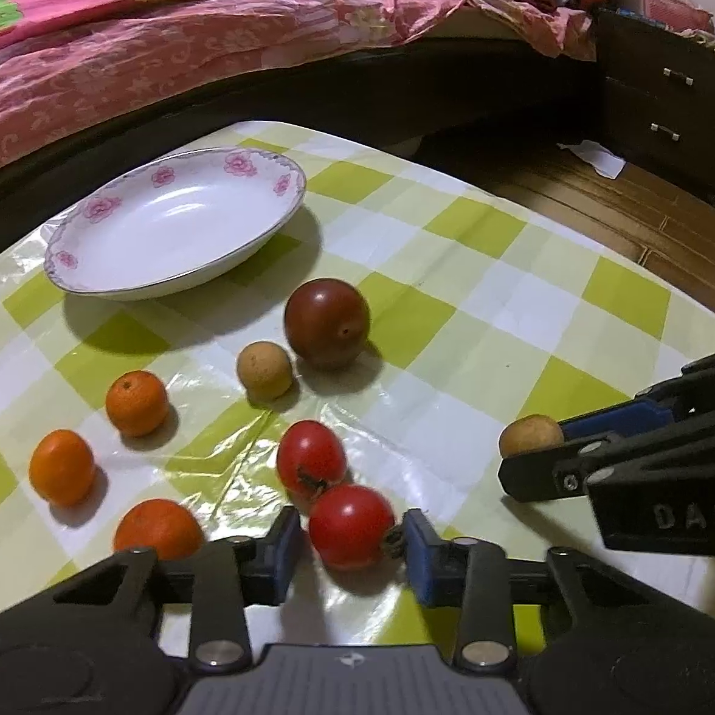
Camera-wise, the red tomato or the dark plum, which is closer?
the red tomato
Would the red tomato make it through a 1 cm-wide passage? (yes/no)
no
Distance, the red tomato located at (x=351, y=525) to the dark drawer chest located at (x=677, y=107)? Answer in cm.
approximately 144.5 cm
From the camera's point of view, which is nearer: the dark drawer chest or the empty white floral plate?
the empty white floral plate
